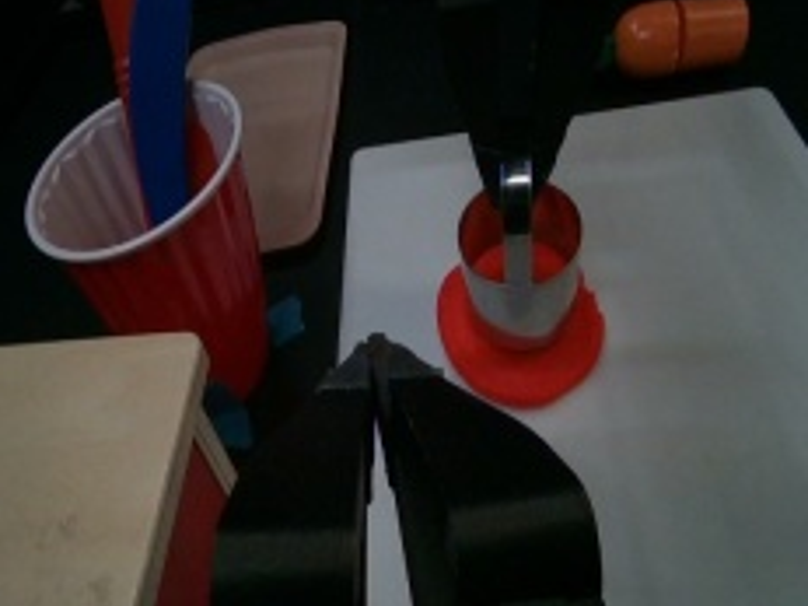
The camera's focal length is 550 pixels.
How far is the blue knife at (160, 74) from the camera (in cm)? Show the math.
Real size ≈ 2.4 cm
Opposite edges: (129, 74), (182, 75)
Size in the image = √((182 - 129)² + (75 - 74)²) = 53 px
Depth = focal length × real size / size in the image = 550 × 2.4 / 53 = 24.9 cm
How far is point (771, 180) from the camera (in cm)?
31.3
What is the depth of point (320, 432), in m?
0.09
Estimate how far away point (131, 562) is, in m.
0.14
